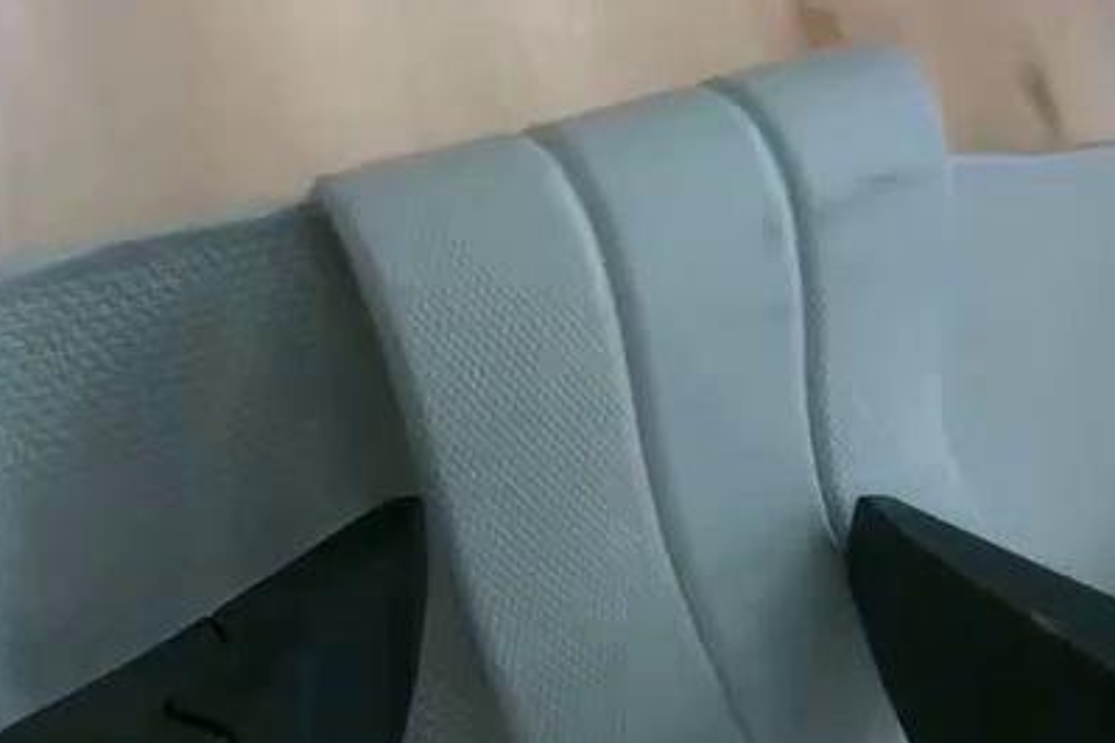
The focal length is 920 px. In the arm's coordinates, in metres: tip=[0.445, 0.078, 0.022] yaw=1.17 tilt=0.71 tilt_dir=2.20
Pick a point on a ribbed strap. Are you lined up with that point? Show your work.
Ribbed strap: pixel (613, 358)
Going straight down, the gripper lands at: (668, 532)
Offset right in the image ≈ -0.014 m
Offset up in the image ≈ 0.017 m
Image right, in the arm's axes = (cos(yaw), sin(yaw)) = (cos(1.17), sin(1.17)) = (0.390, 0.921)
Image up, in the arm's axes = (-sin(yaw), cos(yaw)) = (-0.921, 0.390)
Move = offset right · image right + offset up · image up = -0.014 · (0.390, 0.921) + 0.017 · (-0.921, 0.390) = (-0.021, -0.006) m
New position = tip + move = (0.445, 0.078) + (-0.021, -0.006) = (0.424, 0.072) m
Distance to move = √((-0.021)² + (-0.006)²) = 0.022 m
Lined up (within 0.02 m)? 0.022 ≥ 0.02, so no
